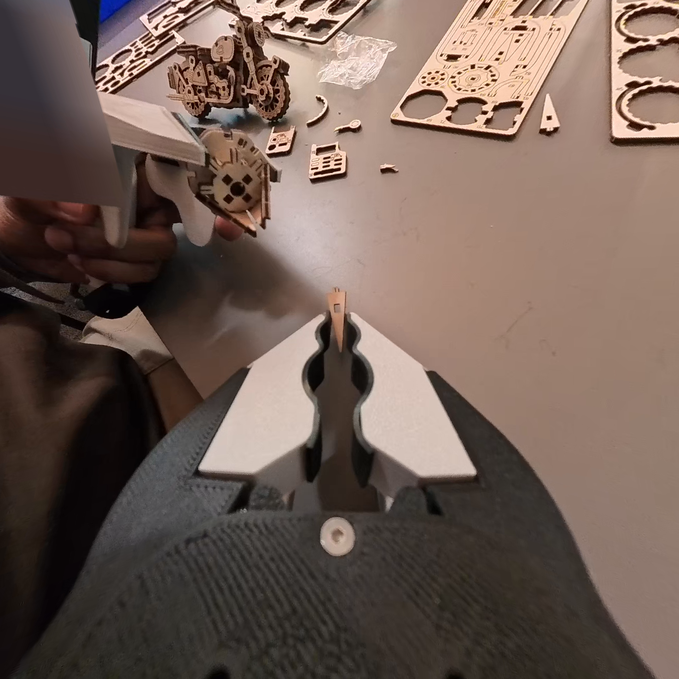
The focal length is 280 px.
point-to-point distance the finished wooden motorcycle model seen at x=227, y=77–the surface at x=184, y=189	166 mm
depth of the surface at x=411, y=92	221 mm
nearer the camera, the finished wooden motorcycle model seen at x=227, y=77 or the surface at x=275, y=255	the surface at x=275, y=255
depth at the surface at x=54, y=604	150 mm
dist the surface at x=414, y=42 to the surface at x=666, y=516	359 mm
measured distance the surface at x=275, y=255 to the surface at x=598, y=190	197 mm
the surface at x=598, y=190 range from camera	161 mm
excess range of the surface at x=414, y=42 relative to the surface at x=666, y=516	140 mm
